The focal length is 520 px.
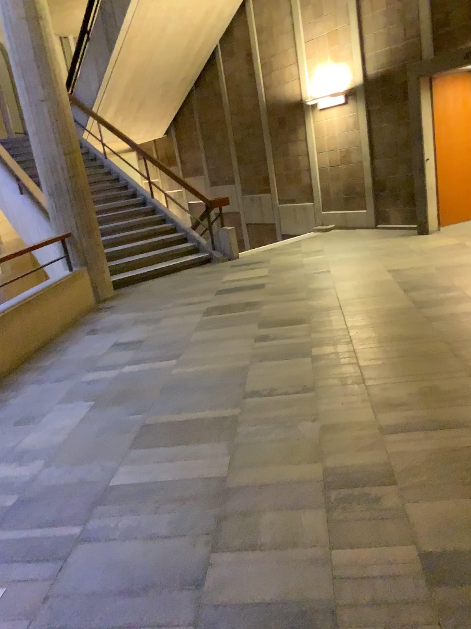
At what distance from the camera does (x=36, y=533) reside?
229 centimetres

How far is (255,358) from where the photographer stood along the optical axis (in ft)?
12.6

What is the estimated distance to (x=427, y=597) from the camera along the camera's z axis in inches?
64.7

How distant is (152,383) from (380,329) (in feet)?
5.78

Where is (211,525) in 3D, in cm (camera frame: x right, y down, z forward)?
(-10, 89, 213)

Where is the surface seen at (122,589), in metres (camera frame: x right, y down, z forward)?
(-0.41, 1.02, 1.89)

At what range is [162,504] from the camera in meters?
2.33

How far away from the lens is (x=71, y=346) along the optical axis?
16.2 ft

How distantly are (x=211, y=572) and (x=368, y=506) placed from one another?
674 mm

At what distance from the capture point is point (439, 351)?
3404 mm

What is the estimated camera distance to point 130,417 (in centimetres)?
325

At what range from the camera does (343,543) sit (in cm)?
192

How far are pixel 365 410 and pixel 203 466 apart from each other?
3.08 ft

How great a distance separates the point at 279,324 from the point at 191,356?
874 mm

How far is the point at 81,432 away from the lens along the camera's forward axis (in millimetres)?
3158

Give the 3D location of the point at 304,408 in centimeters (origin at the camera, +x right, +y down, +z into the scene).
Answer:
(40, 58, 299)

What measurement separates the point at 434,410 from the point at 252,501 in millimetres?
1108

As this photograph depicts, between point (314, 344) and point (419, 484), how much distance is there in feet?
6.04
